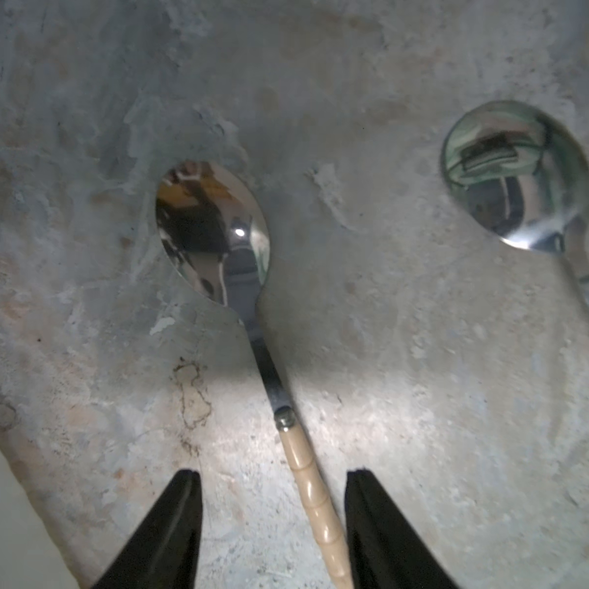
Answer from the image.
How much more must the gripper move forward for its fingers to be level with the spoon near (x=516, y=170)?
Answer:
63 mm
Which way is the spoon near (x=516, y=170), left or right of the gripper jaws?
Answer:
Right
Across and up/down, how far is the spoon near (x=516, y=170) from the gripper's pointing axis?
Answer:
87 mm right, then 73 mm up
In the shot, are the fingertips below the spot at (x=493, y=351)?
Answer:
Yes
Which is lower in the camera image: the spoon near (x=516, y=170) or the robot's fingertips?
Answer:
The robot's fingertips
